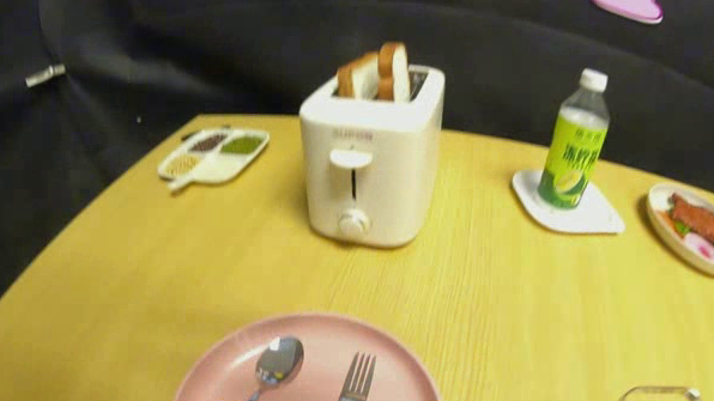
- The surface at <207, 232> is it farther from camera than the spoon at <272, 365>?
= Yes.
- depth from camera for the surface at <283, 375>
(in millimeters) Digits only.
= 269
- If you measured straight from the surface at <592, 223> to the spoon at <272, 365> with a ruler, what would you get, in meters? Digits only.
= 0.423
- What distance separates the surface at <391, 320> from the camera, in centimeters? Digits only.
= 33.2
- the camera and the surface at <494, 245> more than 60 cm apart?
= No.
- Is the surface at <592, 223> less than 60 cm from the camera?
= Yes.
